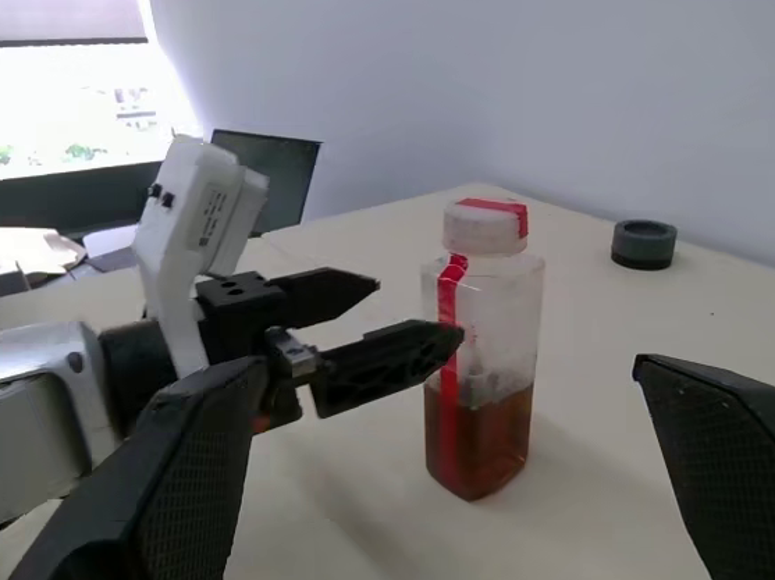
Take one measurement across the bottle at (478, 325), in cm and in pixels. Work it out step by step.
True size ≈ 16.1 cm
Endpoints: (464, 498), (489, 199)
Size in the image = √((489 − 464)² + (498 − 199)²) = 300 px
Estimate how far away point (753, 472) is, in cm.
7.0
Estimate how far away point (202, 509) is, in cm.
7.1
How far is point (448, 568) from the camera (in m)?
0.269
